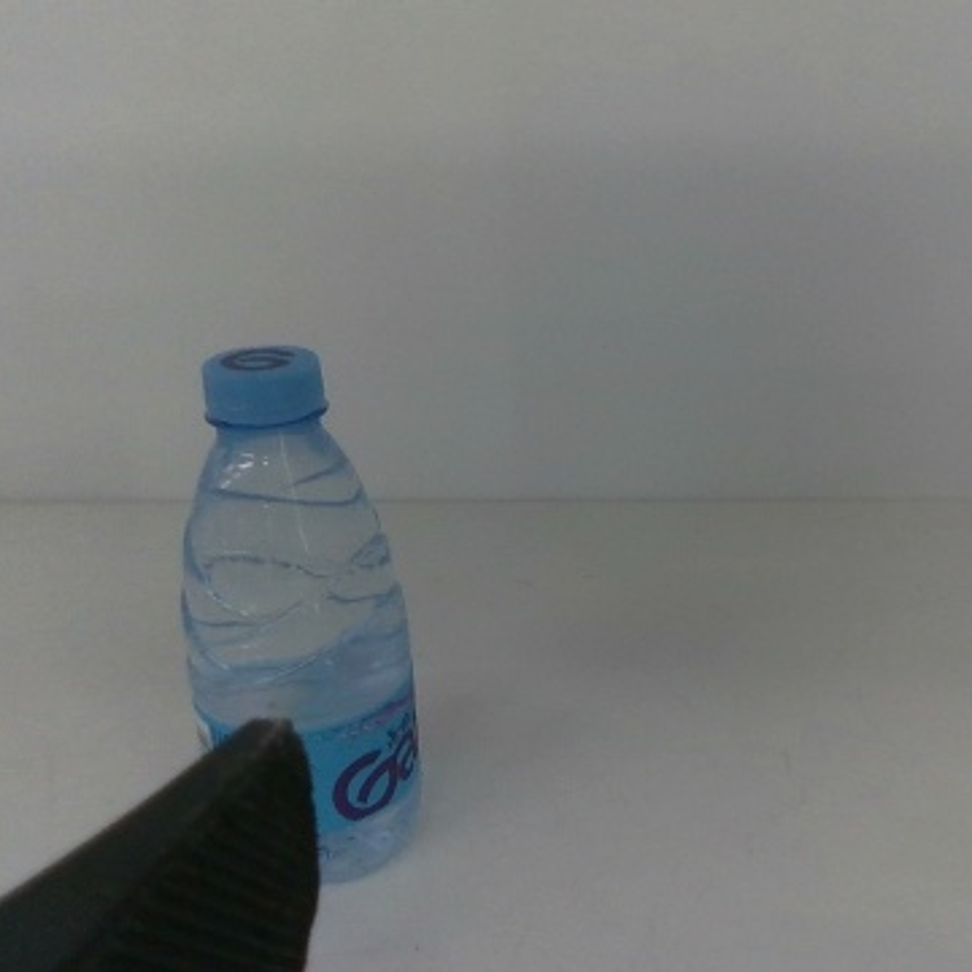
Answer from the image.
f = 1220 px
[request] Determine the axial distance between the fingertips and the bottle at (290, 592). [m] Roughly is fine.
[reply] The bottle at (290, 592): 0.21 meters.
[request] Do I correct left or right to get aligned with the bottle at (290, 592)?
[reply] Easy: left.
